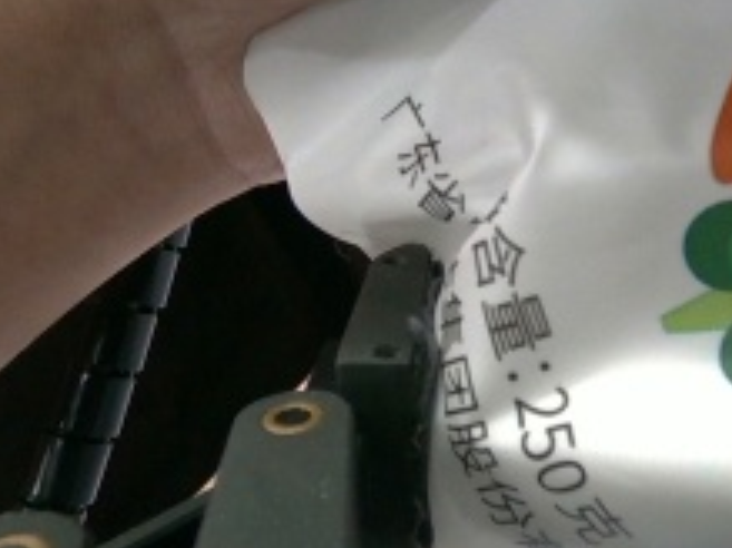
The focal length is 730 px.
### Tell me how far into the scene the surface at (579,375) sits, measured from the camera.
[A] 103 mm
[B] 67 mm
[B] 67 mm

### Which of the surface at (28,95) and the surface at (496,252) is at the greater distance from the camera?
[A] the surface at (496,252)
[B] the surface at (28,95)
[B] the surface at (28,95)

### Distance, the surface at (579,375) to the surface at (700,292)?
14 mm

